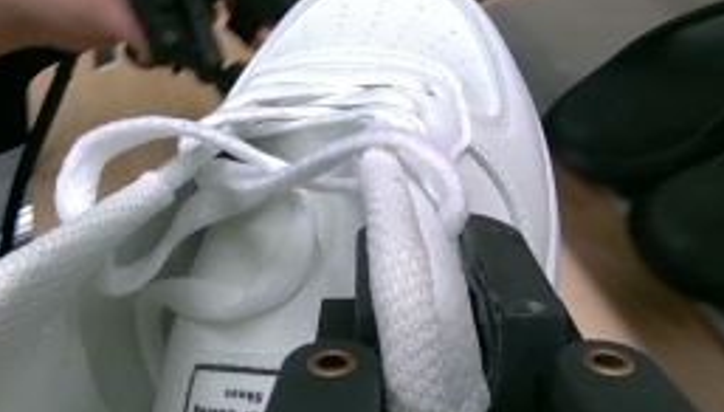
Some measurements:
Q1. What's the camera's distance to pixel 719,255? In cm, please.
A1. Somewhere near 29.4 cm.

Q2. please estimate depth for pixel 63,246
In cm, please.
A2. Pixel 63,246 sits about 9.4 cm away.

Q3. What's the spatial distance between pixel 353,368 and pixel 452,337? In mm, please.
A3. About 16 mm, straight-line.

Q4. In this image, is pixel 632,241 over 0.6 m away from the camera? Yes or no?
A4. No.

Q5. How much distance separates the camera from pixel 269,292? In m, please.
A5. It's 0.140 m away.

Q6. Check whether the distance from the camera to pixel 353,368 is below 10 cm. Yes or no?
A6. Yes.

